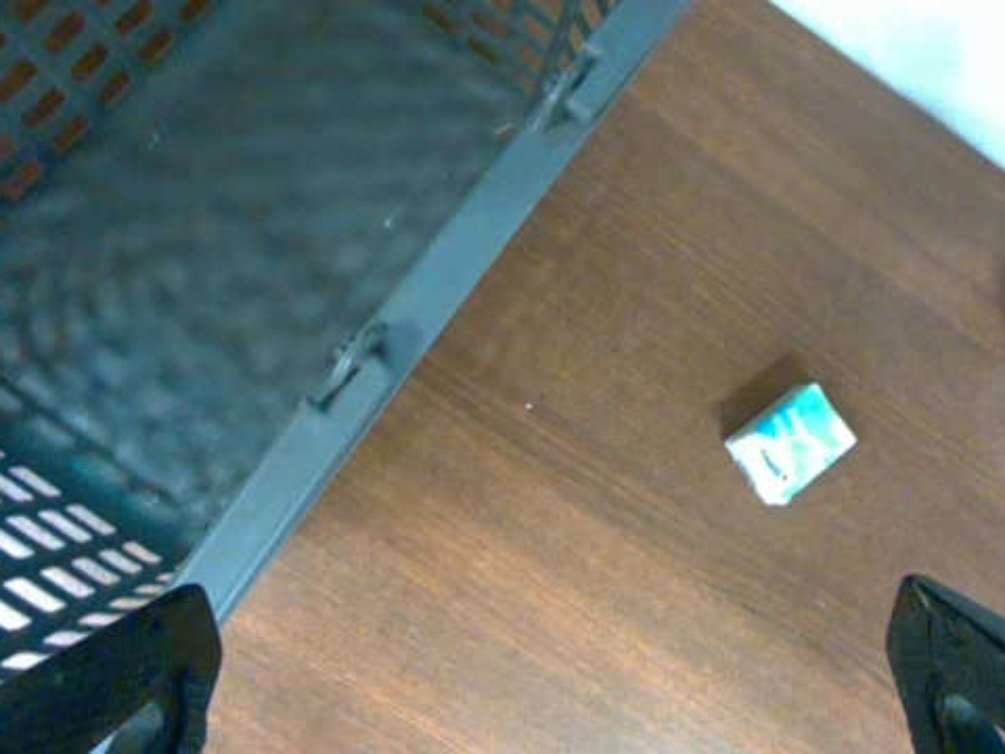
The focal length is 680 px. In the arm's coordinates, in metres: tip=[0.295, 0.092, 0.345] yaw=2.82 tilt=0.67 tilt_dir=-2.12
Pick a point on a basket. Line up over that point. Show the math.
Basket: at (214, 187)
Where the gripper would land: (462, 532)
Gap right in the picture ≈ -0.162 m
Gap up in the picture ≈ 0.211 m
Picture right, in the arm's axes = (cos(yaw), sin(yaw)) = (cos(2.82), sin(2.82)) = (-0.949, 0.316)
Picture up, in the arm's axes = (-sin(yaw), cos(yaw)) = (-0.316, -0.949)
Move = gap right × picture right + gap up × picture up = -0.162 × (-0.949, 0.316) + 0.211 × (-0.316, -0.949) = (0.087, -0.251) m
Target = tip + move = (0.295, 0.092) + (0.087, -0.251) = (0.382, -0.159) m
Length of the move = √(0.087² + (-0.251)²) = 0.266 m
Lined up to begin with (within 0.02 m)? 0.266 ≥ 0.02, so no
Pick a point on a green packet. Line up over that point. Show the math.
Green packet: at (796, 438)
Where the gripper would land: (462, 532)
Gap right in the picture ≈ 0.222 m
Gap up in the picture ≈ 0.062 m
Picture right, in the arm's axes = (cos(yaw), sin(yaw)) = (cos(2.82), sin(2.82)) = (-0.949, 0.316)
Picture up, in the arm's axes = (-sin(yaw), cos(yaw)) = (-0.316, -0.949)
Move = gap right × picture right + gap up × picture up = 0.222 × (-0.949, 0.316) + 0.062 × (-0.316, -0.949) = (-0.230, 0.011) m
Target = tip + move = (0.295, 0.092) + (-0.230, 0.011) = (0.065, 0.103) m
Length of the move = √((-0.230)² + 0.011²) = 0.230 m
Lined up to begin with (within 0.02 m)? 0.230 ≥ 0.02, so no
